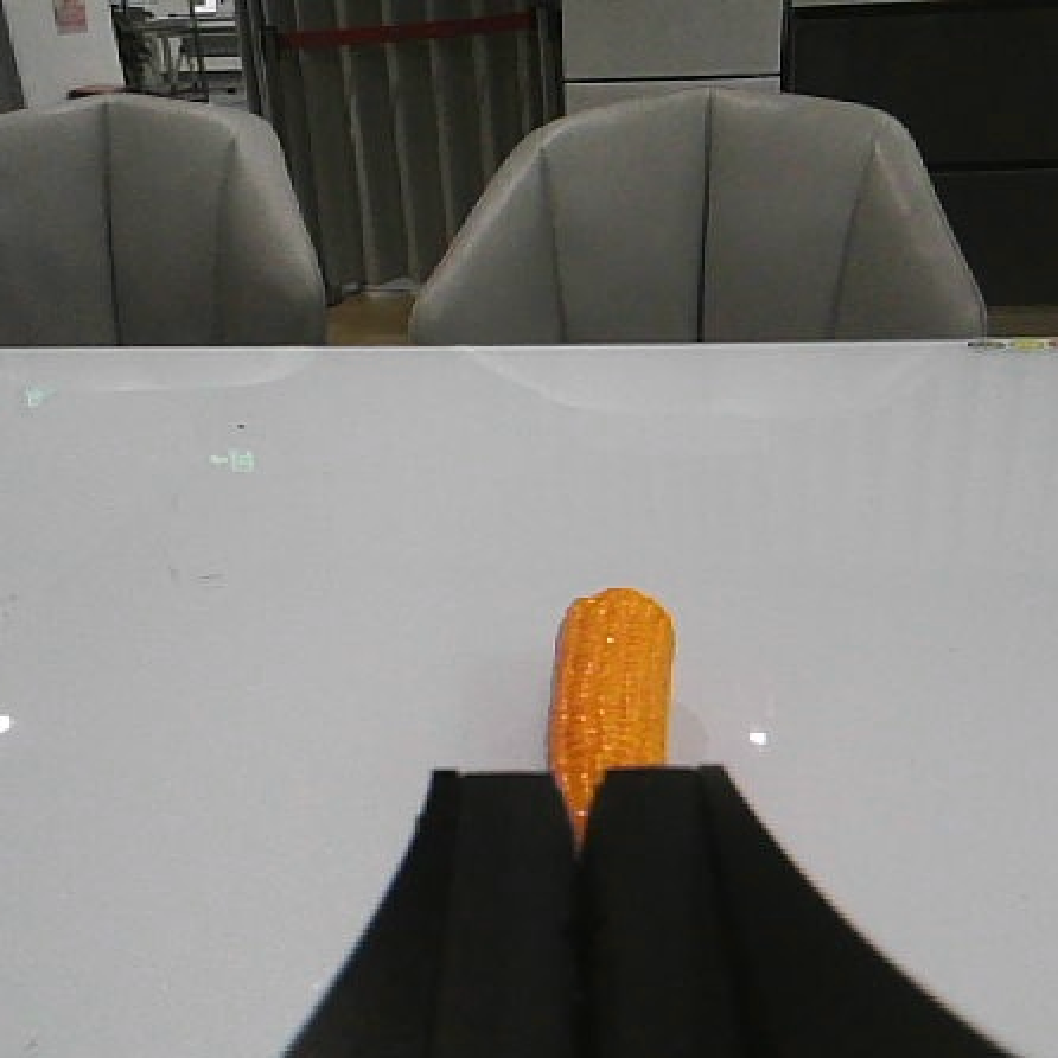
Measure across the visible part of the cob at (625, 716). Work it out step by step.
Actual span ≈ 4.1 cm
Opposite edges: (549, 713), (669, 719)
Span in pixels = √((669 − 549)² + (719 − 713)²) = 120 px
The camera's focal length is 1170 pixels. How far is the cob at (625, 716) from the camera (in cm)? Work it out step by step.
Depth = focal length × actual span ÷ span in pixels = 1170 × 4.1 ÷ 120 = 40.0 cm
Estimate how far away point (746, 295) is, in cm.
105.4
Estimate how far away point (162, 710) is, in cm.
47.1
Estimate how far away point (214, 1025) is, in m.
0.329
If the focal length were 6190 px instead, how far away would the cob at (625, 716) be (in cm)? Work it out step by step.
Depth = focal length × actual span ÷ span in pixels = 6190 × 4.1 ÷ 120 = 211.5 cm
